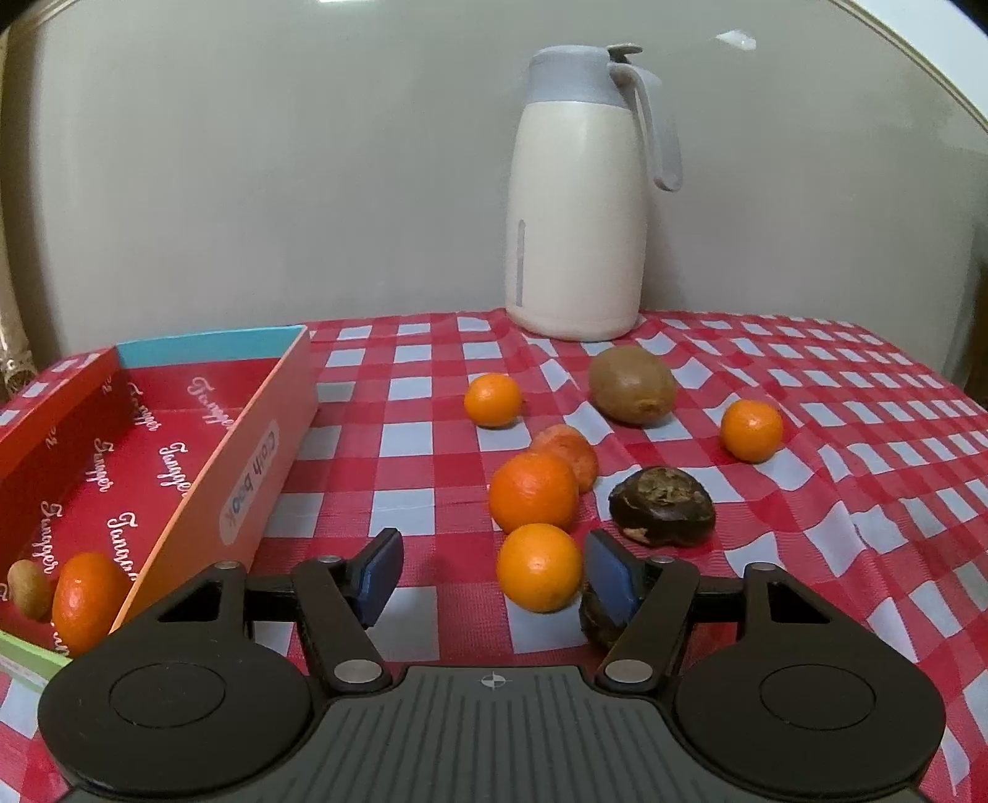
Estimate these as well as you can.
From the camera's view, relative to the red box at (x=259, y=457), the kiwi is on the right.
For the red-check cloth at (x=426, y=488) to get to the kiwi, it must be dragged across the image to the right.
